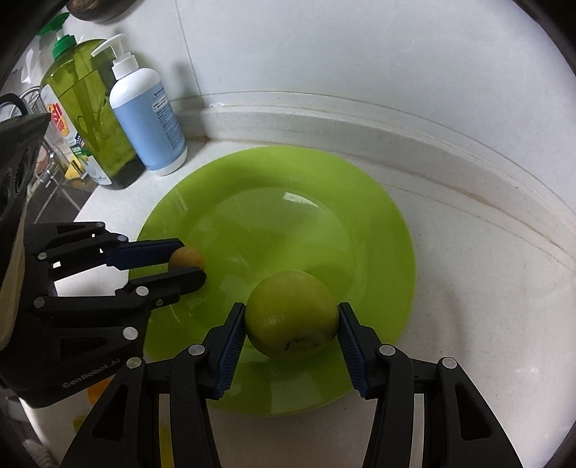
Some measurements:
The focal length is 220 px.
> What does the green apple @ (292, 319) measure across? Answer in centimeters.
about 4.6 centimeters
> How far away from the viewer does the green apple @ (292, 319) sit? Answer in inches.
about 3.8 inches
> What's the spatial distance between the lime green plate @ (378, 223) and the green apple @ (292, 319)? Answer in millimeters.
about 103 millimeters
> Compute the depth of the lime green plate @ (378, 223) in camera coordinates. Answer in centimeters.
about 15.8 centimeters
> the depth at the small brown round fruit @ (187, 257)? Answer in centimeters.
about 14.0 centimeters
